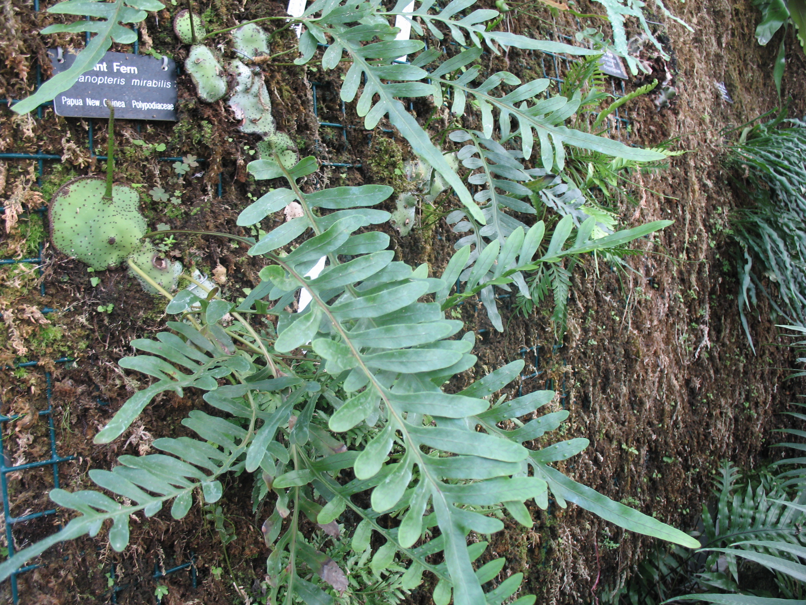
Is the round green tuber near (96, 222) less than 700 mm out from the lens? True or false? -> True.
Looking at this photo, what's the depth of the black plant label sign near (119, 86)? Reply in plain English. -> Maybe 447 mm.
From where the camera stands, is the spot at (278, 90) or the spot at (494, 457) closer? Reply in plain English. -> the spot at (494, 457)
